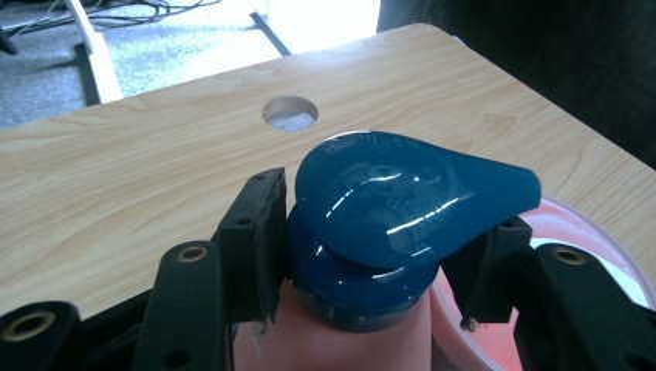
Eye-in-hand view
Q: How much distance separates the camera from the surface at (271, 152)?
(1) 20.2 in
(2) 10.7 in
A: (2)
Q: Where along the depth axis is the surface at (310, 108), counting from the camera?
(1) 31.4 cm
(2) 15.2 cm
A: (1)
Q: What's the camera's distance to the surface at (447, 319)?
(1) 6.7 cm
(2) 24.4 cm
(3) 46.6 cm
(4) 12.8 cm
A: (4)
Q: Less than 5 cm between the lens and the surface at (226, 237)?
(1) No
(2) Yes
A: (1)
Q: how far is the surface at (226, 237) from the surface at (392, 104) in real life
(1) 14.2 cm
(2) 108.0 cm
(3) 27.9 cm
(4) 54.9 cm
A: (3)
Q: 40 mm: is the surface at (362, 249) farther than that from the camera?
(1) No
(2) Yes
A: (2)
